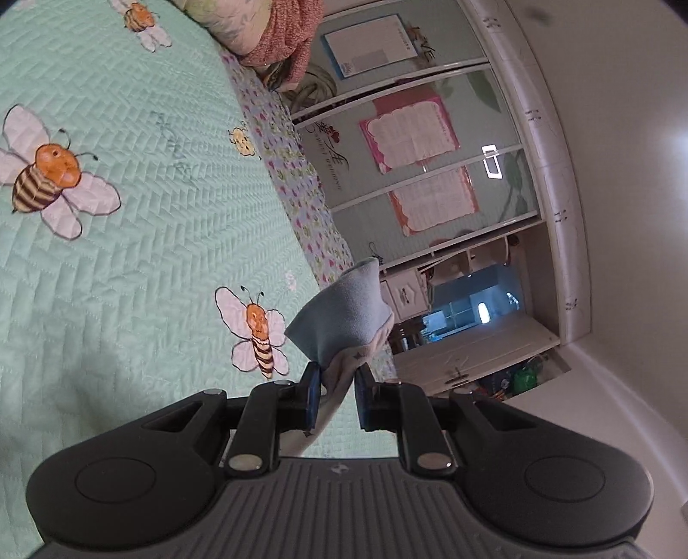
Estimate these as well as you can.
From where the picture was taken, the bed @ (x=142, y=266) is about 10 inches away.
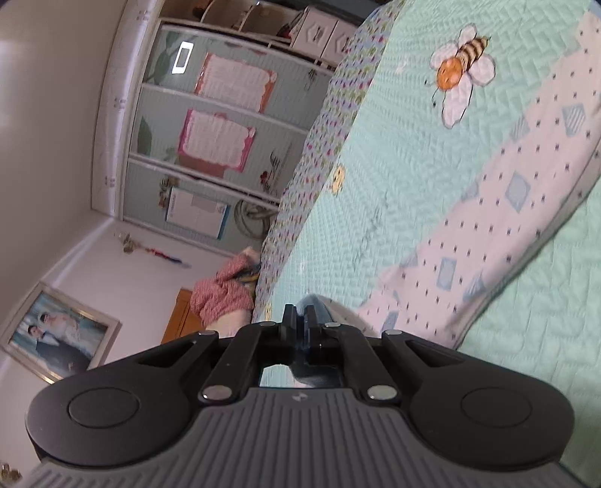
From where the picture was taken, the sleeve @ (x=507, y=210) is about 6 inches away.
